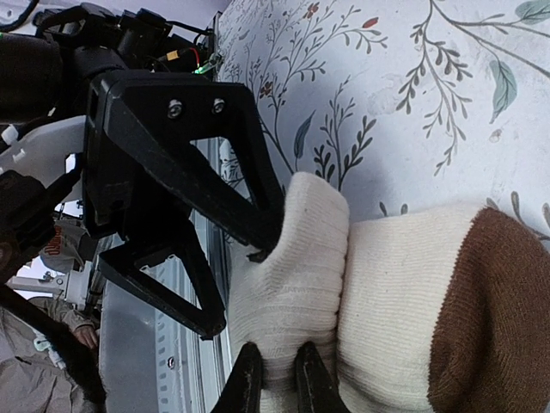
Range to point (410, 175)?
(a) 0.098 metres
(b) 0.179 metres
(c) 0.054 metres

a

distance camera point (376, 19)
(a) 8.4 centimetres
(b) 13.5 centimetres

b

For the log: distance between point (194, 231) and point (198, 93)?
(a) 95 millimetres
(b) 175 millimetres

a

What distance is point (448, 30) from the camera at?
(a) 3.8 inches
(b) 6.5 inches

a

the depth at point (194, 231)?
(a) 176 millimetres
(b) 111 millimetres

a

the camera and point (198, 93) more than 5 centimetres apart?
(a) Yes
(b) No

a

